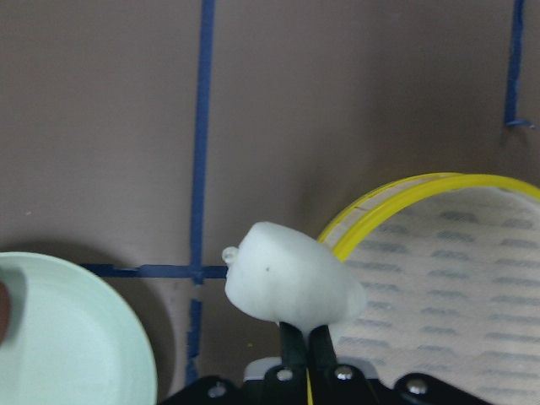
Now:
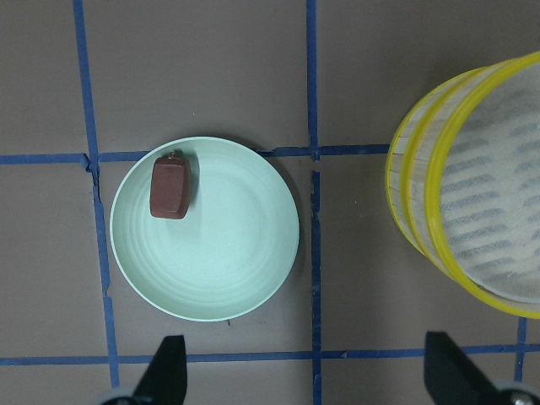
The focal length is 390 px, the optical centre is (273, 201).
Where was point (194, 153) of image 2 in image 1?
[19, 269]
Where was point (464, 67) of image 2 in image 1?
[402, 172]
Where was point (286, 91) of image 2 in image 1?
[160, 189]
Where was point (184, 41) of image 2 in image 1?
[20, 113]
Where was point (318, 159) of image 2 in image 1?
[201, 283]
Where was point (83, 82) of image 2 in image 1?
out of view
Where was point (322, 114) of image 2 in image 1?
[209, 222]
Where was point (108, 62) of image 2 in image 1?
out of view
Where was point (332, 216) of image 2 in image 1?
[219, 364]
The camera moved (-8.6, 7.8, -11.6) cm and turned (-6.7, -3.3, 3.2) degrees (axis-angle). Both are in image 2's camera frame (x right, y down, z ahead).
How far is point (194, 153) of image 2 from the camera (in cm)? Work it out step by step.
Match in image 1: (19, 269)
Lens distortion: small
Without the rotation = (19, 269) rotated by (6.7, 3.3, -3.2) degrees = (56, 234)
Disparity in x = 56 - 194 = -138 px
Pixels from centre = 56 - 273 = -217 px
Depth = (focal length * move right - pixels from centre * move ahead) / disparity = (390 * (-8.6) - (-217) * (-11.6)) / (-138) = (-3354 - 2517.2) / (-138) = -5871.2 / (-138) = 42.5 cm
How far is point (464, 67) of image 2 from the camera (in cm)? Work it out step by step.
Match in image 1: (402, 172)
Lens distortion: small
Without the rotation = (402, 172) rotated by (6.7, 3.3, -3.2) degrees = (427, 116)
Disparity in y = 116 - 67 = 49 px
Pixels from centre = 116 - 201 = -85 px
Depth = (focal length * move down - pixels from centre * move ahead) / disparity = (390 * 7.8 - (-85) * (-11.6)) / 49 = (3042 - 986) / 49 = 2056 / 49 = 42.0 cm
